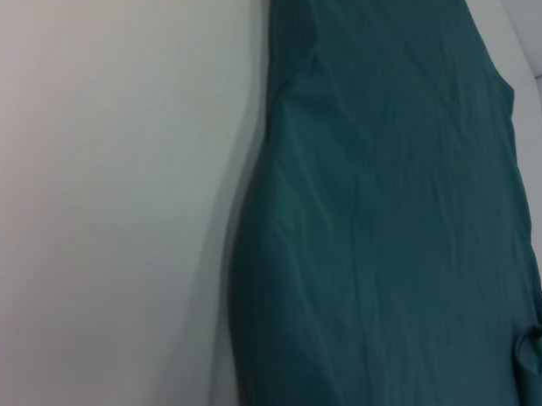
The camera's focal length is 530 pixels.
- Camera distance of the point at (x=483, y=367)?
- ~408 millimetres
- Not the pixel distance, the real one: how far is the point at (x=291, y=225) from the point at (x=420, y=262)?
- ~155 millimetres
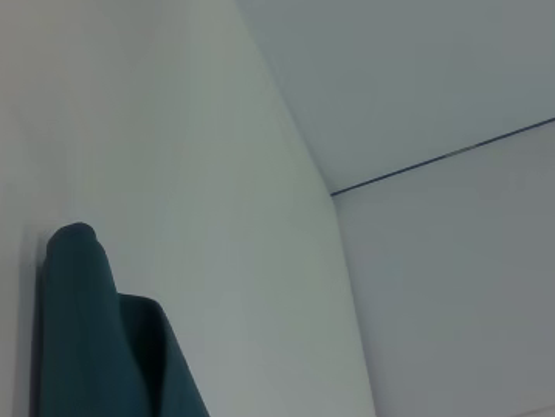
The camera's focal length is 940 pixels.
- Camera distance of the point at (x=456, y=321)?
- ~1087 millimetres
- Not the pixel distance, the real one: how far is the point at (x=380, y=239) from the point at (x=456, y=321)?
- ~166 millimetres
